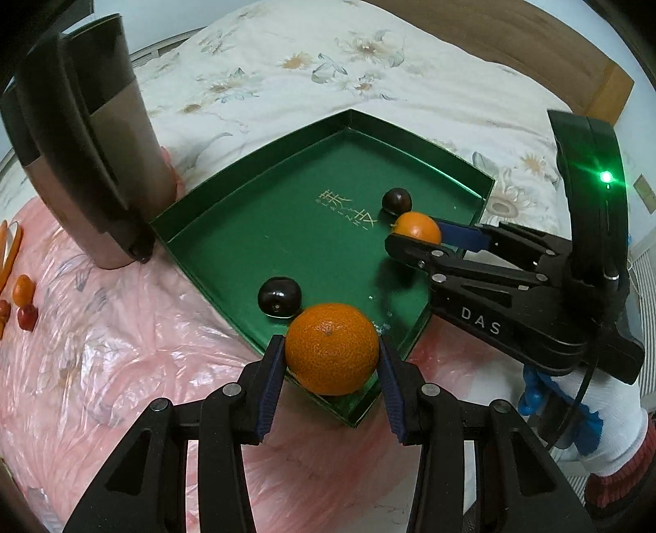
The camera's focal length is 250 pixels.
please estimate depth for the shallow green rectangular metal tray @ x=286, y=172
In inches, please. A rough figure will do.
10 in
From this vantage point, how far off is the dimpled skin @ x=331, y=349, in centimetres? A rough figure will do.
10 cm
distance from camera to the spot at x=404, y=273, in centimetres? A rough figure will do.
20 cm
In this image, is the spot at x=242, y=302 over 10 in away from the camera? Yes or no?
no
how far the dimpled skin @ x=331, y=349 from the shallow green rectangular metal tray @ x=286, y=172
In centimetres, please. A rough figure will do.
21 cm
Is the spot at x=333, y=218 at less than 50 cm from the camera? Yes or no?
yes
